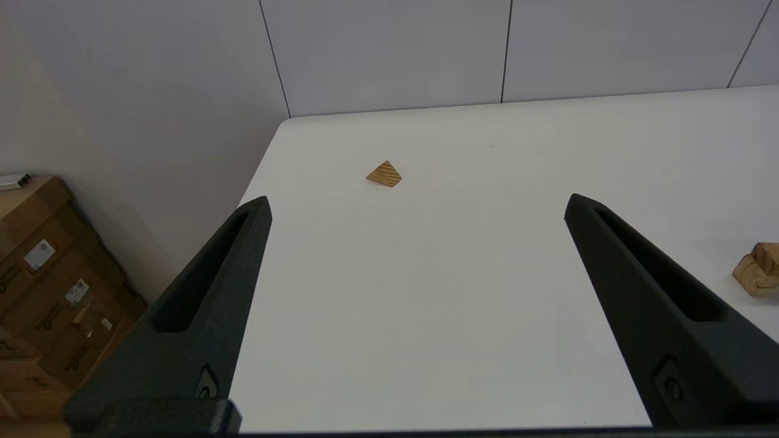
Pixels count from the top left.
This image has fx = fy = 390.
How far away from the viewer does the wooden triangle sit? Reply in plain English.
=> Close to 57.0 cm.
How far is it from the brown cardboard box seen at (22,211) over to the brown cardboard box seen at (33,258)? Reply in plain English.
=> I get 10.6 cm.
